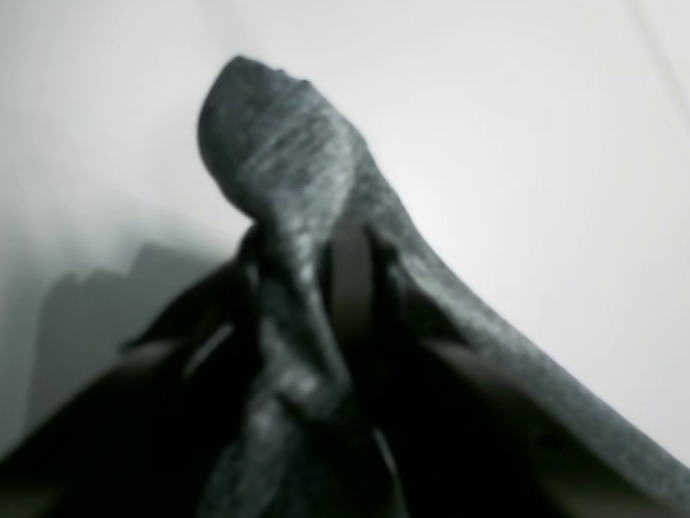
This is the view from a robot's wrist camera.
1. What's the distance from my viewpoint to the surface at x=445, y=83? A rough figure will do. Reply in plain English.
The camera is 0.27 m from the surface at x=445, y=83.
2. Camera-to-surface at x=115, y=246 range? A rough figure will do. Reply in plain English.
Somewhere near 0.18 m.
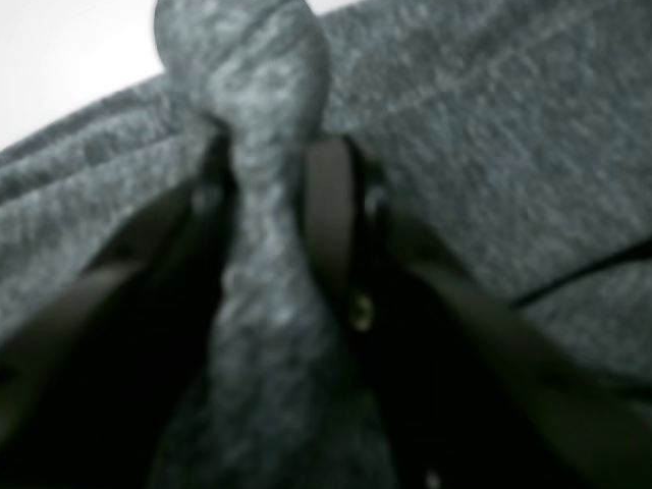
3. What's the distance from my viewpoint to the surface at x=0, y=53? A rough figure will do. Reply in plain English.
The camera is 0.20 m from the surface at x=0, y=53.
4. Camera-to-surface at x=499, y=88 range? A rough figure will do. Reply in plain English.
Somewhere near 0.17 m.
